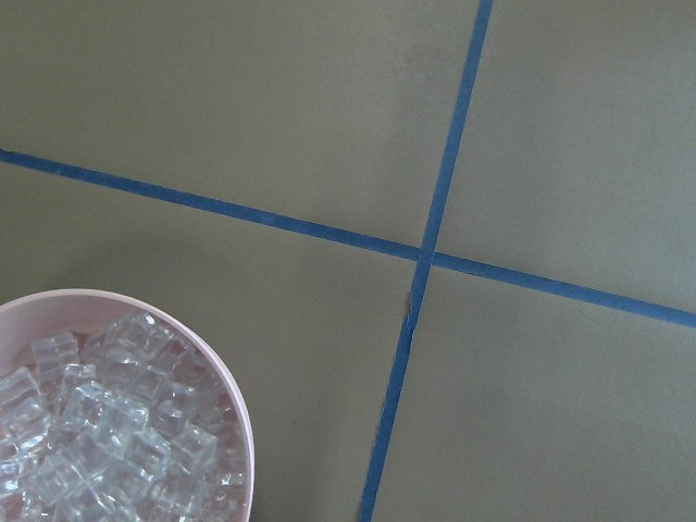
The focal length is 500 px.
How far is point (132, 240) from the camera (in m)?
0.38
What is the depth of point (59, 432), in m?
0.31
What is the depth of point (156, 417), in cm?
31.0
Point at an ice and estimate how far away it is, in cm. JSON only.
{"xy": [17, 386], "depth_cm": 32.3}
